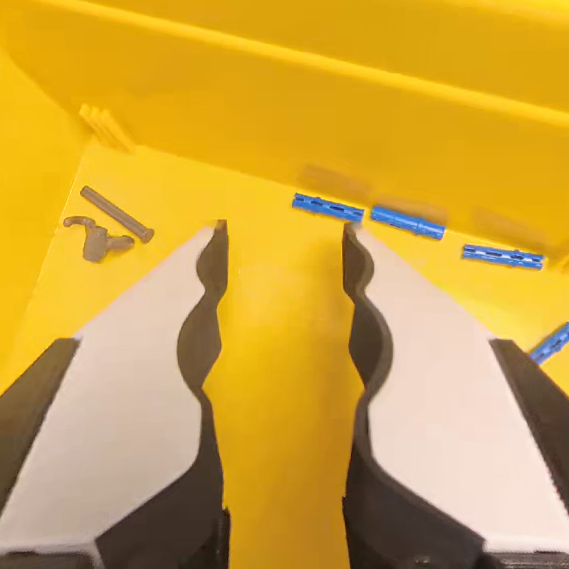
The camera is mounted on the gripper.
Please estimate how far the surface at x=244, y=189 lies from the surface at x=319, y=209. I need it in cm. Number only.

2.8

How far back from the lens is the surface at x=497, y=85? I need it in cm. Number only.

9.3

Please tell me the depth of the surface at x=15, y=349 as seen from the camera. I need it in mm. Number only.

187

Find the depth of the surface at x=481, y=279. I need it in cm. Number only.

16.6

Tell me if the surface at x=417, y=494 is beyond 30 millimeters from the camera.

yes

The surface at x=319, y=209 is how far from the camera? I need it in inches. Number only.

6.8

